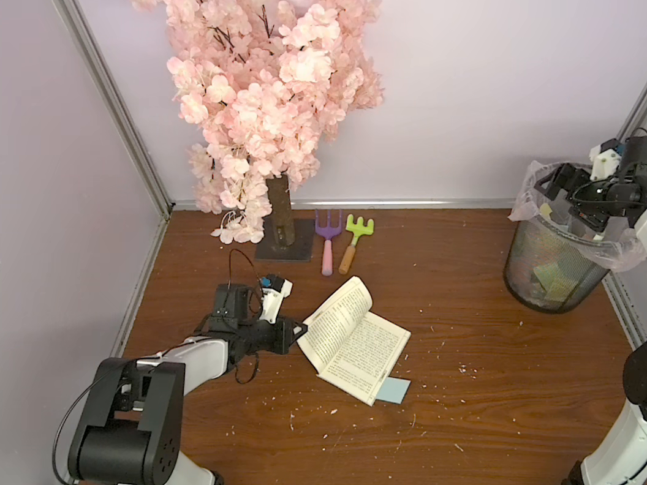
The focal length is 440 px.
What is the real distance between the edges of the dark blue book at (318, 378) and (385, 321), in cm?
19.2
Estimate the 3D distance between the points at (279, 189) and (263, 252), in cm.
21.7
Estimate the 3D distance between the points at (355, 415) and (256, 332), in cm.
25.9
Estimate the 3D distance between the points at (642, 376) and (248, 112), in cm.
59.5
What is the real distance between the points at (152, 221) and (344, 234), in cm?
54.8
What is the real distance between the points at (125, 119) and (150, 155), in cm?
13.1
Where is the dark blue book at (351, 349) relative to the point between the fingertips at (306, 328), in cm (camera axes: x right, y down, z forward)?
9.5, 5.0, 2.0
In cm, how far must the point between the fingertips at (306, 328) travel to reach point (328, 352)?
6.9
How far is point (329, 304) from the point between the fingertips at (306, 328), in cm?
7.0
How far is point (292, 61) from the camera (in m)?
0.588
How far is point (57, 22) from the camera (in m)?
0.851
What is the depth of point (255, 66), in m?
0.760
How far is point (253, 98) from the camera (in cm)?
61.5
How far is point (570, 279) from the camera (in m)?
0.913
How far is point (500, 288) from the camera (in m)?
1.067
